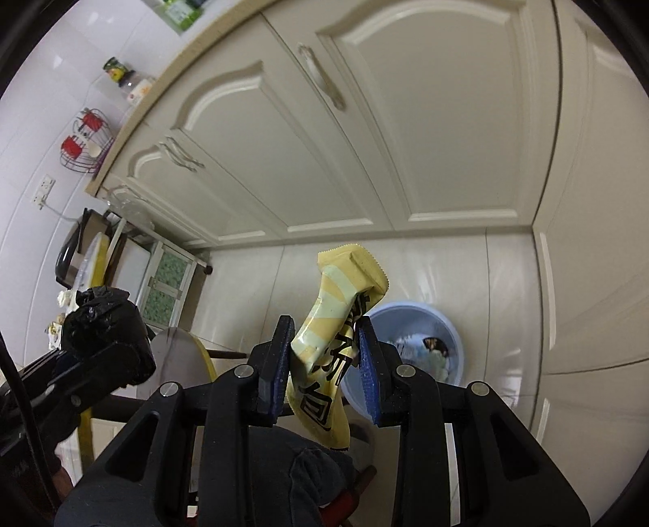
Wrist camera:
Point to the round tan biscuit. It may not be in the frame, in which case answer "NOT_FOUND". NOT_FOUND
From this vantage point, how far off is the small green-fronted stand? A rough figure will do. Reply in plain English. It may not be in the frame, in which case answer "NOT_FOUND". I'd estimate 106 centimeters.
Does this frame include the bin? Yes
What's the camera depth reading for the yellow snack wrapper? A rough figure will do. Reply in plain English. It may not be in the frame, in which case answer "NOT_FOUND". I'd estimate 10 centimeters.
